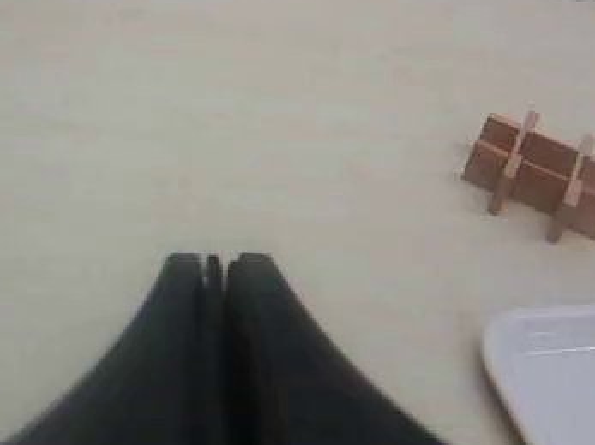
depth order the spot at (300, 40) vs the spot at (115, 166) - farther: the spot at (300, 40)
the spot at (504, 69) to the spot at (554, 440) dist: 30.8 centimetres
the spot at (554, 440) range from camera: 35.5 centimetres
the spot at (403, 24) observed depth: 61.5 centimetres
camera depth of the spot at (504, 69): 59.2 centimetres
